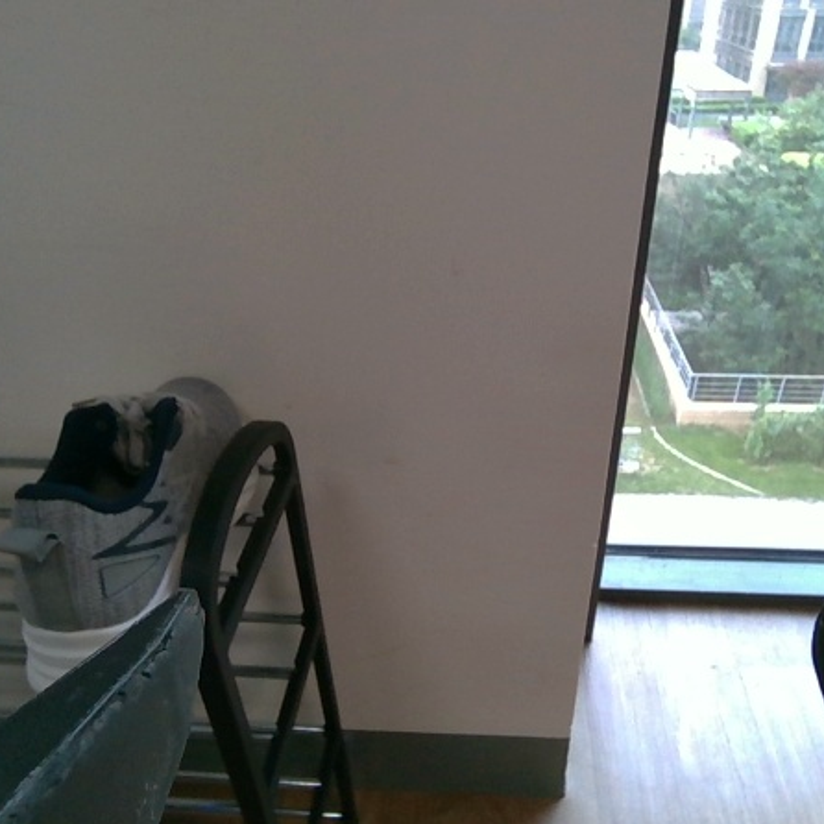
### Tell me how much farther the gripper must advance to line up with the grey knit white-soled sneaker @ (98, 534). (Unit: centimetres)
22.9cm

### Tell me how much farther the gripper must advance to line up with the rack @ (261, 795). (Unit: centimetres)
20.3cm

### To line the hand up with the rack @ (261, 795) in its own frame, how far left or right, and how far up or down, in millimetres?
left: 123mm, down: 332mm

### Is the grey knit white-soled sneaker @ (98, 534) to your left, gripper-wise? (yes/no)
yes

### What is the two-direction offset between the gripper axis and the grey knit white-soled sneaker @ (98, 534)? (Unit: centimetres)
left: 19.0cm, down: 15.6cm

